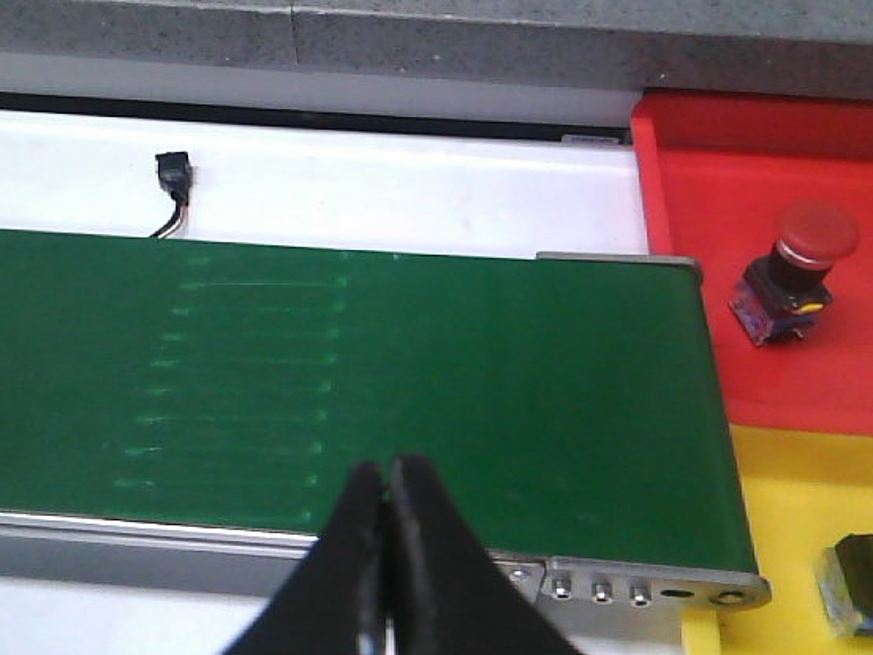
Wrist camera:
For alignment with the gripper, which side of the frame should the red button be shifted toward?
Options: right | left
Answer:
left
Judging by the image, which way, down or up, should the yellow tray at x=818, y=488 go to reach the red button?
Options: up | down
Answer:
up
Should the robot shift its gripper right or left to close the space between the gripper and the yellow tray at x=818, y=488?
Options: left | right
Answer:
right
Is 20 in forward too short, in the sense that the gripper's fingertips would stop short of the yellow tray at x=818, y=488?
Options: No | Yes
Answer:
No
